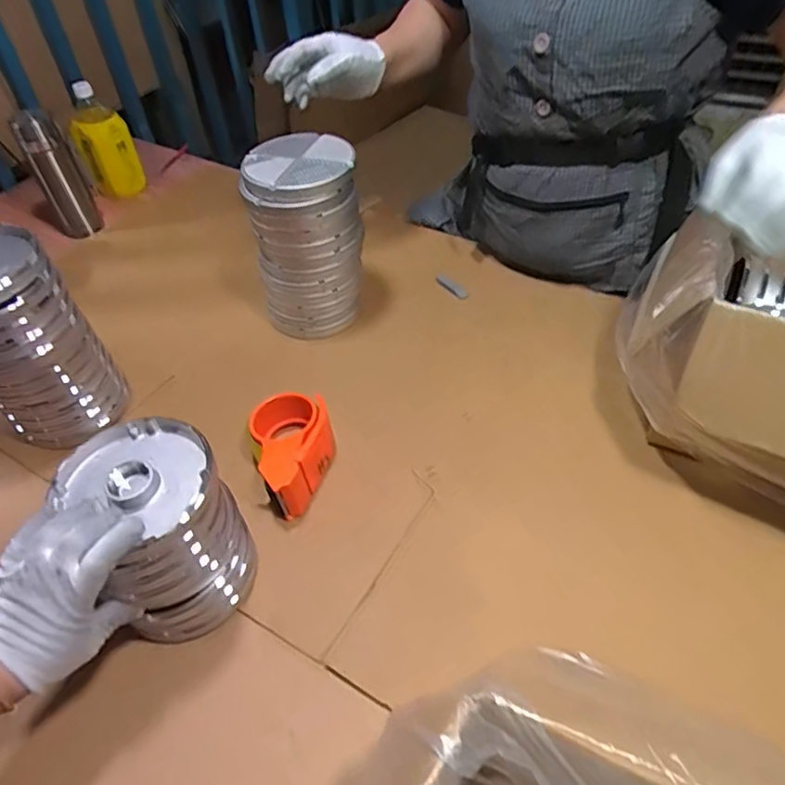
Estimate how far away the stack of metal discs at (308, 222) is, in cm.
79.1
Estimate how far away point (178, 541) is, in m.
0.472
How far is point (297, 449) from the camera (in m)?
0.628
